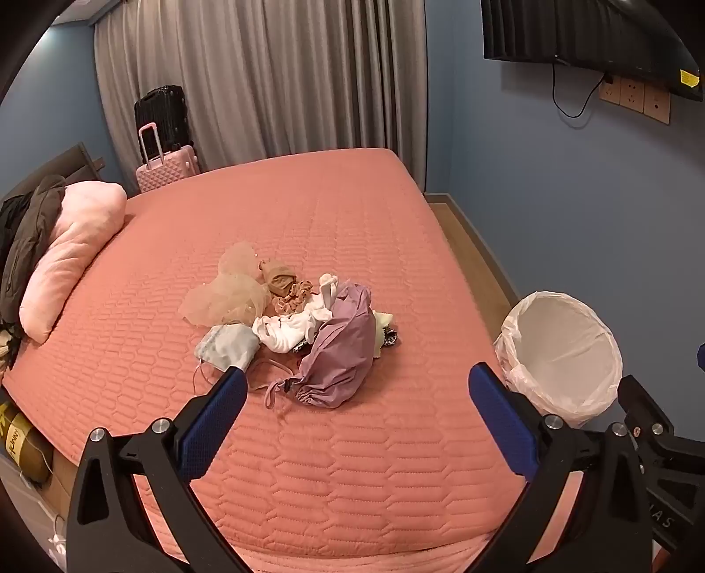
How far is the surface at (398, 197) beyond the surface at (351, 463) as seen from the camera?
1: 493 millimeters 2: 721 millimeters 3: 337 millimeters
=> 1
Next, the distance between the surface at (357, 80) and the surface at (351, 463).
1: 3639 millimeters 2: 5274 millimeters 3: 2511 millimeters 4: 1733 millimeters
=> 4
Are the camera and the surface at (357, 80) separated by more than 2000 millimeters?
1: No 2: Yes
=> 1
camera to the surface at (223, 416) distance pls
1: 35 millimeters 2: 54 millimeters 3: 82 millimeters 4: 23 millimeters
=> 3
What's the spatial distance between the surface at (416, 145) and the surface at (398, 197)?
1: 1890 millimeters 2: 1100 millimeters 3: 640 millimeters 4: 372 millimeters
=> 2
